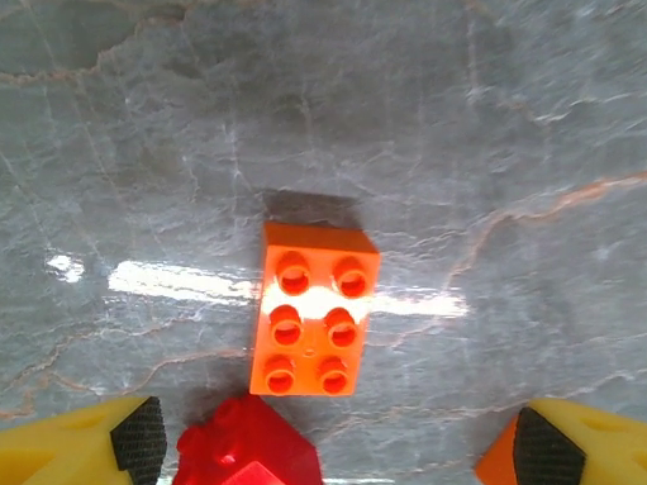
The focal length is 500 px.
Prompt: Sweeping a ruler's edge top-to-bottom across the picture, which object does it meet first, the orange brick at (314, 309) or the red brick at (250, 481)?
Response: the orange brick

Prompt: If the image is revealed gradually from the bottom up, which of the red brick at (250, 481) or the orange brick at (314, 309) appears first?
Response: the red brick

